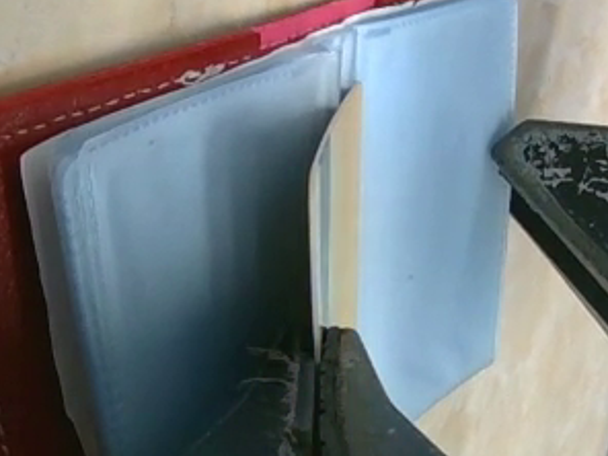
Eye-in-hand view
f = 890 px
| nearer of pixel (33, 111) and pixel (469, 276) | pixel (33, 111) |
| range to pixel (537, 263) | 314 millimetres |
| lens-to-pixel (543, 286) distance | 328 millimetres |
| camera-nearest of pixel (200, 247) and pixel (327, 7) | pixel (200, 247) |
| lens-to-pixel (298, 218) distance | 141 millimetres |
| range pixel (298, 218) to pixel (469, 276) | 82 millimetres |
